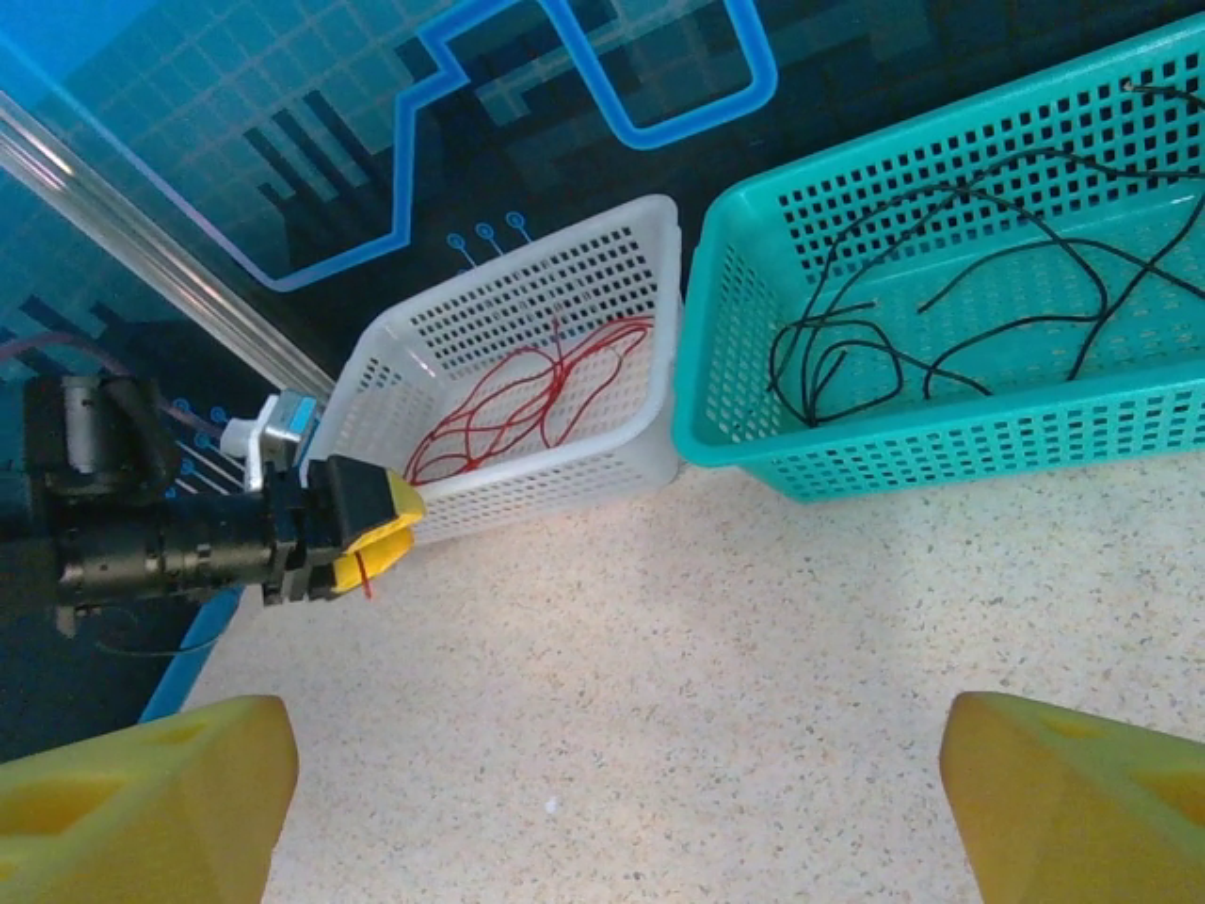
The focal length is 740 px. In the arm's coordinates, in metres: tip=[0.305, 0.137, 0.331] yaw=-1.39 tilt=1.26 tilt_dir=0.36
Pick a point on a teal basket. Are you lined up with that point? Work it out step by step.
Teal basket: at (1136, 400)
Where the gripper would land if lowered vertically: below the picture
Error right in the picture: about 0.143 m
Error up in the picture: about 0.208 m
Picture right, in the arm's axes = (cos(yaw), sin(yaw)) = (cos(-1.39), sin(-1.39)) = (0.180, -0.984)
Picture up, in the arm's axes = (-sin(yaw), cos(yaw)) = (0.984, 0.180)
Move = error right * picture right + error up * picture up = 0.143 * (0.180, -0.984) + 0.208 * (0.984, 0.180) = (0.230, -0.103) m
New position = tip + move = (0.305, 0.137) + (0.230, -0.103) = (0.535, 0.034) m
Distance to move = sqrt(0.230^2 + (-0.103)^2) = 0.252 m
Lined up (within 0.02 m)? 0.252 >= 0.02, so no
